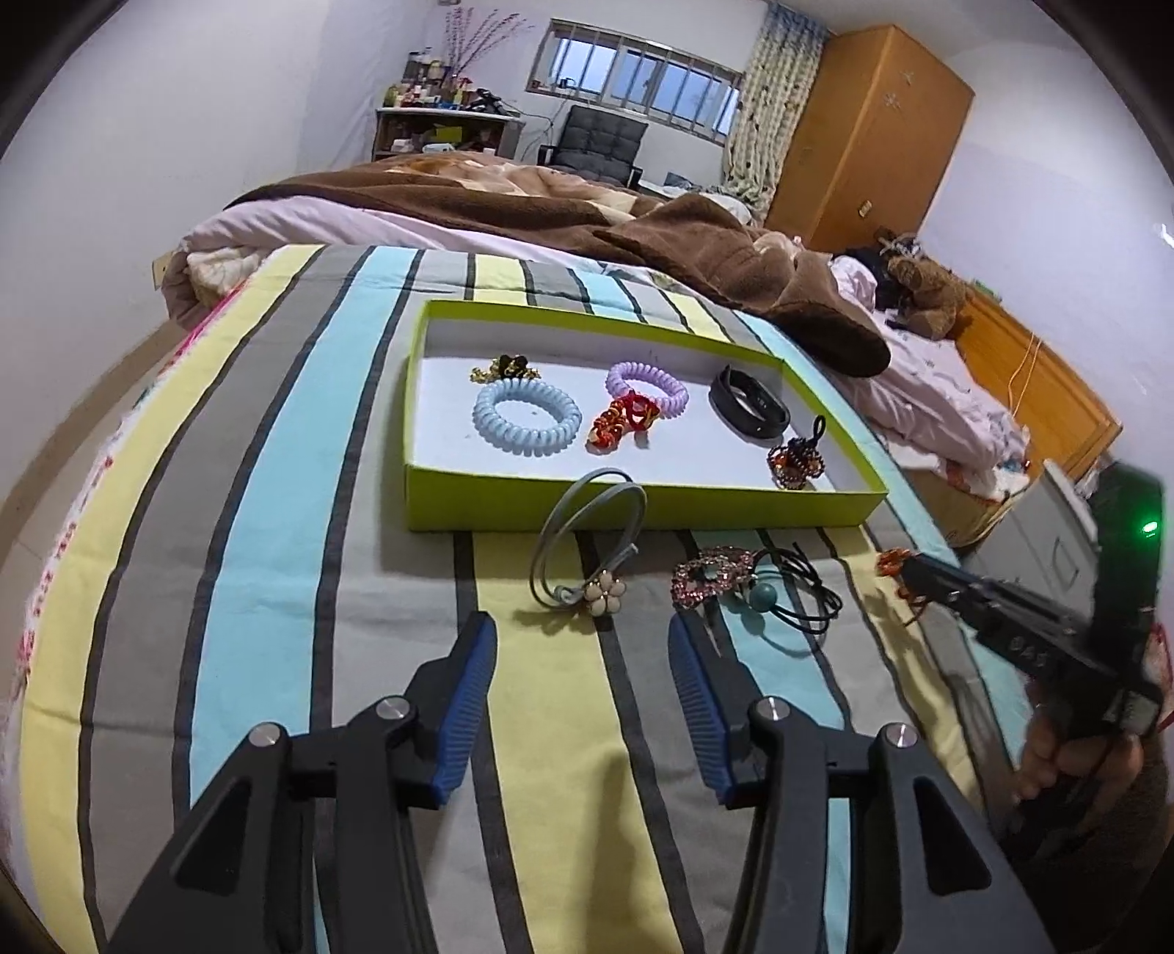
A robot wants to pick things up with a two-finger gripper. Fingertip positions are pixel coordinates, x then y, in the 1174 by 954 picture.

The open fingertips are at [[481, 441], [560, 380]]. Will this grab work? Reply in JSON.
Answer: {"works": true}

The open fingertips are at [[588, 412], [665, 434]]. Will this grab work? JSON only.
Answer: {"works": true}

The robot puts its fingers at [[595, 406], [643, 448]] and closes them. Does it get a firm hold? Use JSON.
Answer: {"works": true}

